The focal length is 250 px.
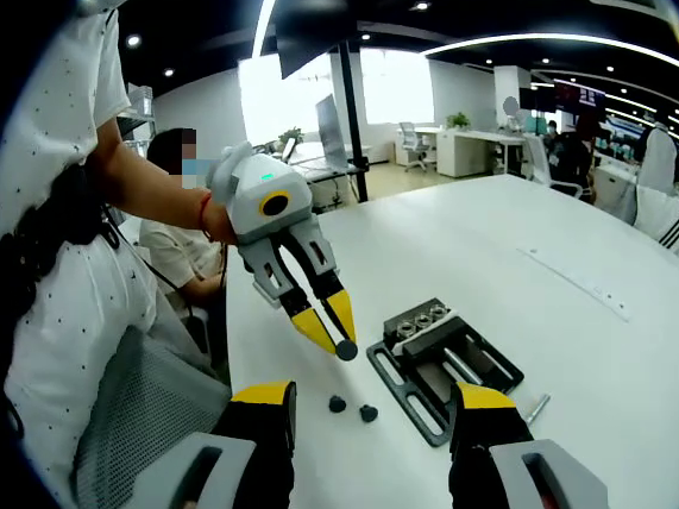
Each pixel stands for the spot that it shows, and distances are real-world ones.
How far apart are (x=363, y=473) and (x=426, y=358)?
0.14 m

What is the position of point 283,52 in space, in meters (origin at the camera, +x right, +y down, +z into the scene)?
(-0.273, -0.887, 0.834)

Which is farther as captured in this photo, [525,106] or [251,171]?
[525,106]

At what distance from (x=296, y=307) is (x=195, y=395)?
0.613ft

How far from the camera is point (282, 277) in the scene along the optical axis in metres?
0.23

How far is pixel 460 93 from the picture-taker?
163.04 inches

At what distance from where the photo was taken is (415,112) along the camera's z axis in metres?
4.23

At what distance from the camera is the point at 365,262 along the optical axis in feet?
1.62

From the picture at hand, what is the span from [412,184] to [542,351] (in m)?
3.25

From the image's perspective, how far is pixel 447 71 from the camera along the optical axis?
3.90m

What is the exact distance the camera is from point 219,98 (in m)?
3.35

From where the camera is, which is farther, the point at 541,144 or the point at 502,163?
the point at 502,163

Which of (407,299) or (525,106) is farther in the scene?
(525,106)

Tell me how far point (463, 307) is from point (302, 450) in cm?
29.3

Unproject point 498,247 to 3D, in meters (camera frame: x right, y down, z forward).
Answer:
(0.332, -0.016, 0.455)

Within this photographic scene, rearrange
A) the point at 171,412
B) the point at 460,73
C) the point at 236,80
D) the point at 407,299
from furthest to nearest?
the point at 460,73
the point at 236,80
the point at 407,299
the point at 171,412

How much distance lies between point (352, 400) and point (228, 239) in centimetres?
22.4

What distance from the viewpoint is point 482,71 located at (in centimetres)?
395.4

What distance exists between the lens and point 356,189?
99.0 cm

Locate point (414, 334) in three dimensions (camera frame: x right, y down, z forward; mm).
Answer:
(82, 89, 260)

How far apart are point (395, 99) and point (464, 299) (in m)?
4.85

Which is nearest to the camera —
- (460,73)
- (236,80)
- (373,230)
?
(373,230)

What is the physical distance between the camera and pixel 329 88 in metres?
3.68
